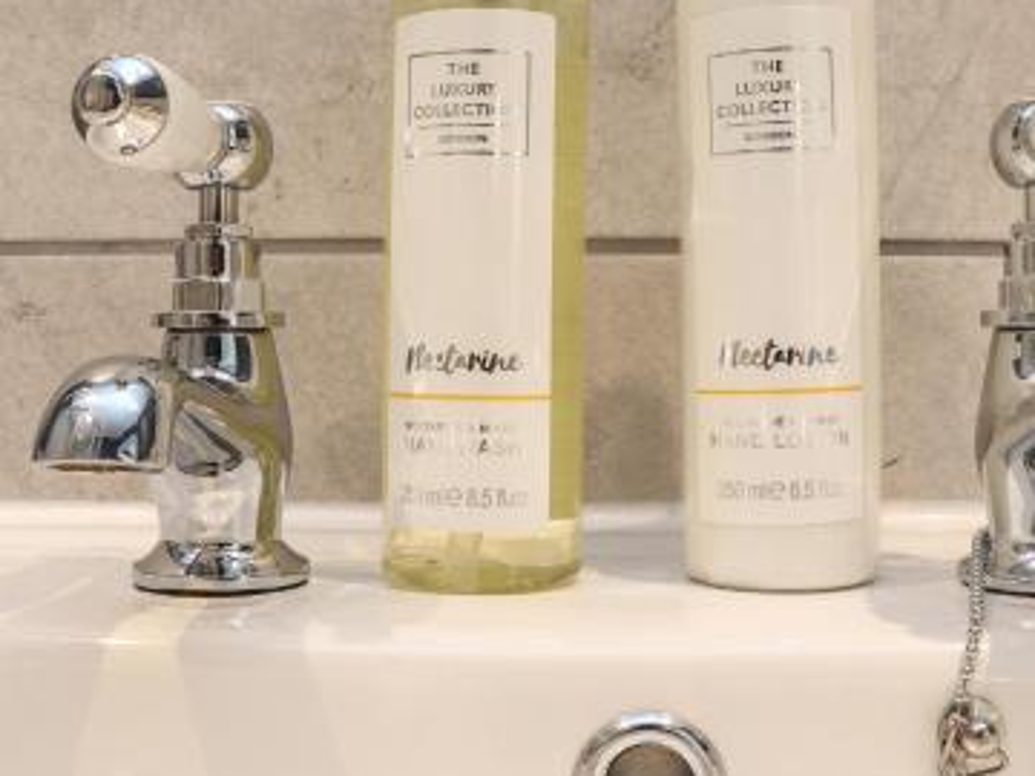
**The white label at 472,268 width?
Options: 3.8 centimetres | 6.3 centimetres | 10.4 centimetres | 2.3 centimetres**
3.8 centimetres

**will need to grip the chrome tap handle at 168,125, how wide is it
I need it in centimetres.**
2.1 centimetres

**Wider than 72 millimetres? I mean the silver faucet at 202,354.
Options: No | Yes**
No

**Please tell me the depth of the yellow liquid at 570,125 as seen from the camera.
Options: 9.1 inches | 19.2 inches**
19.2 inches

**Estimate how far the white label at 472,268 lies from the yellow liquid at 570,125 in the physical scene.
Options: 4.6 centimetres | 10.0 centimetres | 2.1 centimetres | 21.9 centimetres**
4.6 centimetres

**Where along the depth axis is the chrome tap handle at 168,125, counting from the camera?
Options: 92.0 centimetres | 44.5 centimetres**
44.5 centimetres

